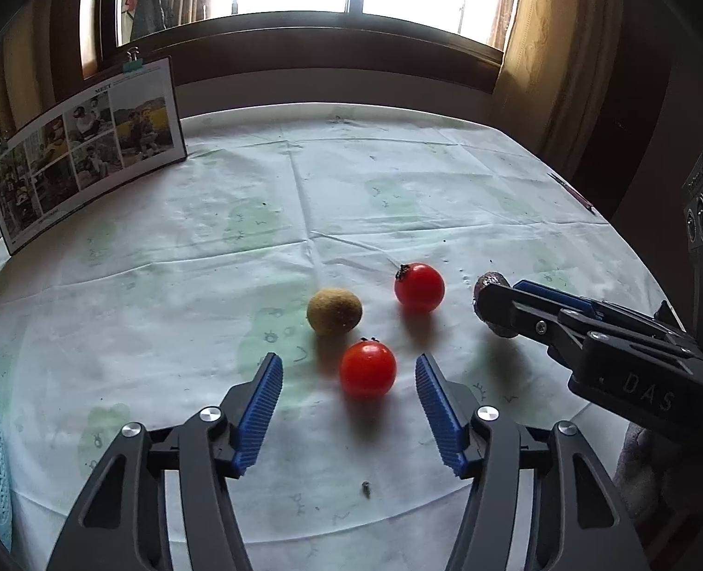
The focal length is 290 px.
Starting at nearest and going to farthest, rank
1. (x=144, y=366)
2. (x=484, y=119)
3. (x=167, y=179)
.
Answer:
1. (x=144, y=366)
2. (x=167, y=179)
3. (x=484, y=119)

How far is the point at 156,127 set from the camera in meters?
0.241

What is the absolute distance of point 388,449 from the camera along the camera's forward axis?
0.115m

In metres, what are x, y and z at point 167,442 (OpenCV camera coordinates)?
(-0.056, 0.048, 0.063)

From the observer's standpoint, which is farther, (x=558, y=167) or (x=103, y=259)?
(x=558, y=167)

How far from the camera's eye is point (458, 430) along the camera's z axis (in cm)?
7.0

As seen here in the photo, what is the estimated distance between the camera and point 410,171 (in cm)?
29.1

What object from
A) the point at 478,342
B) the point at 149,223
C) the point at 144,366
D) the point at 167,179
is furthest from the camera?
the point at 167,179

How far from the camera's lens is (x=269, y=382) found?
0.099 meters

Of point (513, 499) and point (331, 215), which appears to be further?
point (331, 215)

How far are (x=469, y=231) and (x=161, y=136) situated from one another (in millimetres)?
357

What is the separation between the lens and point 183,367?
0.129 metres

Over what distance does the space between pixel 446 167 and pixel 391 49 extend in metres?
0.515

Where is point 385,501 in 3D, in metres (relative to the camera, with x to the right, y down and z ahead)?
(0.015, 0.096, 0.099)

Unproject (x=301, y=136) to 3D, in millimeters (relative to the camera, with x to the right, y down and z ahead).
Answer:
(-64, -192, 327)

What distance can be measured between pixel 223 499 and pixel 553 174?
586mm

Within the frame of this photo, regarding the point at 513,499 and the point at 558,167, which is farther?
the point at 558,167

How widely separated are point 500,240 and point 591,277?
11.7cm

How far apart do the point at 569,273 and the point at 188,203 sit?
361 mm

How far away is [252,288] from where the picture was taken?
0.168 m

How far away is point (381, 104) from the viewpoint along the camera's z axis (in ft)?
2.115

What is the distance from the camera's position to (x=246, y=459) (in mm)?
66

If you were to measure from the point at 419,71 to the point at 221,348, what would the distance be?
80.7 centimetres
